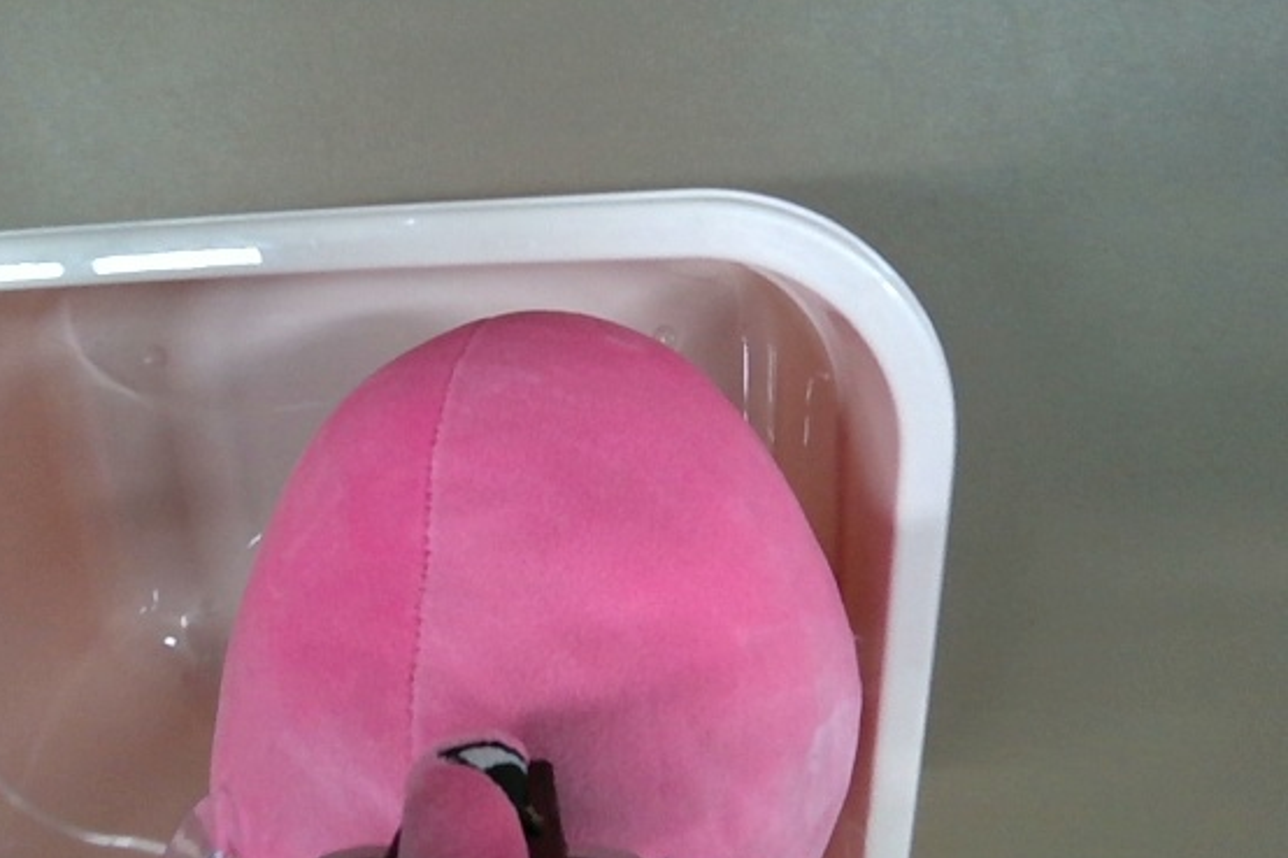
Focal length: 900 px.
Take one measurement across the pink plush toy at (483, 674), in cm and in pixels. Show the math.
True size ≈ 14.6 cm
Endpoints: (215, 796), (809, 528)
Size in pixels = √((809 − 215)² + (796 − 528)²) = 652 px
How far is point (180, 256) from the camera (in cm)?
19.7
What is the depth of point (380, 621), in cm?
17.9
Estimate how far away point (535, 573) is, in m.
0.180
